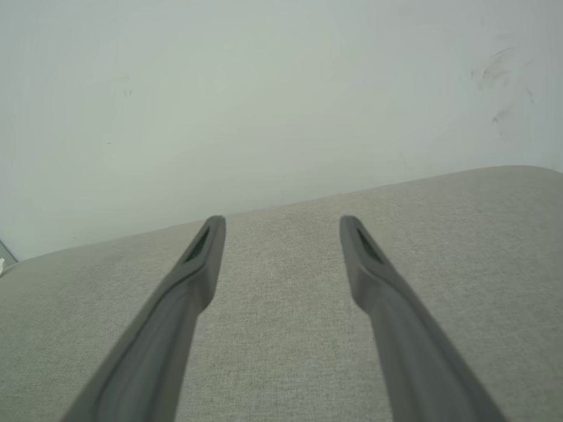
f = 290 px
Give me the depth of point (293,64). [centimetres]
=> I'd say 55.9 centimetres.
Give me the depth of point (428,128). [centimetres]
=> Roughly 59.3 centimetres.
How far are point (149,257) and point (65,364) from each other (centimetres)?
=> About 17.8 centimetres.
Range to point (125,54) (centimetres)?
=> Depth: 57.8 centimetres.
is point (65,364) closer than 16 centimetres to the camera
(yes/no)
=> No
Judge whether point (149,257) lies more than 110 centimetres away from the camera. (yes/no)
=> No
